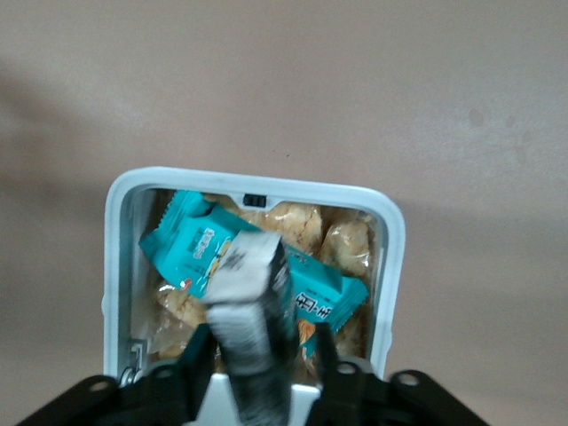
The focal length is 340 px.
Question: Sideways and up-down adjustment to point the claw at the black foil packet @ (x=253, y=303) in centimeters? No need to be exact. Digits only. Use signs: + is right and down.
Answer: 0, -3

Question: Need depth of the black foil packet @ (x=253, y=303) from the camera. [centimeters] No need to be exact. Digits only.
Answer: 13

